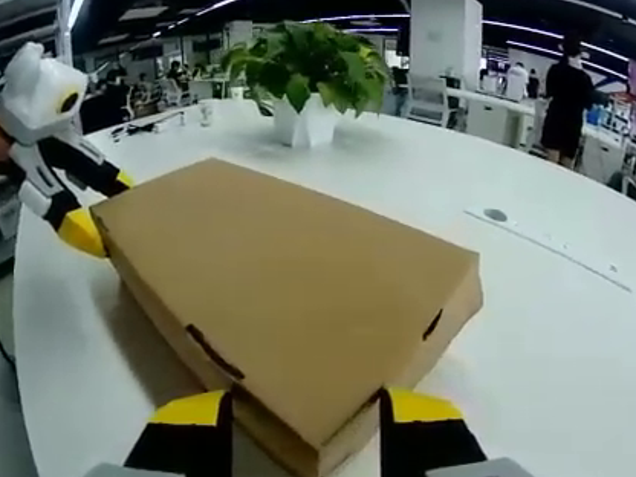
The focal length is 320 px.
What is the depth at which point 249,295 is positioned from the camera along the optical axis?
0.149 m

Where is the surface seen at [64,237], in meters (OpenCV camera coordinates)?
(-0.185, -0.003, 0.183)

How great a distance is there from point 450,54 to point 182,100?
4.671 metres

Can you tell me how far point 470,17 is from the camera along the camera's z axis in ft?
13.295

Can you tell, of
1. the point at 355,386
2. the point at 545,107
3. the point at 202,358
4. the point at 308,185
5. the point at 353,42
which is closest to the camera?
the point at 355,386

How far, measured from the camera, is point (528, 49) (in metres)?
4.590

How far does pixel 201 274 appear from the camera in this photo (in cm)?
16.2

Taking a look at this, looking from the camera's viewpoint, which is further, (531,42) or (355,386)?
(531,42)

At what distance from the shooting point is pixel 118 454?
5.65 inches

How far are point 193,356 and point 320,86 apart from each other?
0.571m

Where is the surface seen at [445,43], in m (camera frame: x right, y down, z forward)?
(2.161, -3.272, 4.370)

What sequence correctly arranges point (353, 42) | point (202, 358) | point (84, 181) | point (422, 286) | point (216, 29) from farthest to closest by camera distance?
point (216, 29) > point (353, 42) > point (84, 181) > point (422, 286) > point (202, 358)

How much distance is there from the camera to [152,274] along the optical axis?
0.161 metres

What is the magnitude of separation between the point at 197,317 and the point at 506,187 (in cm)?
61.5

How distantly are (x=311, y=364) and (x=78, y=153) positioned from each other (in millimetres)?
300

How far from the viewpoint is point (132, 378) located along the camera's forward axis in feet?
0.653

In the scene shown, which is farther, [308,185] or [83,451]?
[308,185]

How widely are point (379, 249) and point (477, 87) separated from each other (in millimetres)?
5993

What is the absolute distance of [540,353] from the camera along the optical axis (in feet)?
0.718

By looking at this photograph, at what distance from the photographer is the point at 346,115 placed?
1130 mm

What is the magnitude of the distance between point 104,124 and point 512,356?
2.912m

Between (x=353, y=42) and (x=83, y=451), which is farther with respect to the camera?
(x=353, y=42)

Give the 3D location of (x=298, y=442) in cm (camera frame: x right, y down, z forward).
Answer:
(-0.6, 7.0, 9.5)
